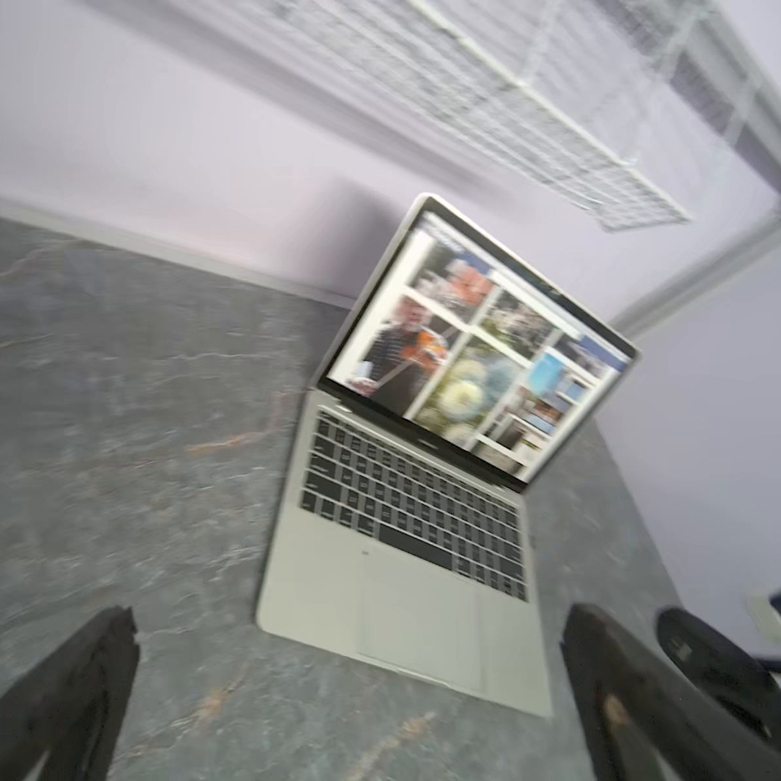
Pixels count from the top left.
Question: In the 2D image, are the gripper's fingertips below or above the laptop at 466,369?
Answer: The gripper's fingertips appear below the laptop at 466,369 in the 2D image.

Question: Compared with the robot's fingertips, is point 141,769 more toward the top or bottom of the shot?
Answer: Point 141,769 is closer to the bottom edge than the robot's fingertips.

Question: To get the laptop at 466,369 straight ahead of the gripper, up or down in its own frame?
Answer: Move the gripper down.

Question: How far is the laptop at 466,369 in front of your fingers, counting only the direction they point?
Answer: About 36.0 centimetres.

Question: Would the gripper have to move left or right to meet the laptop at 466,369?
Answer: My answer: right.

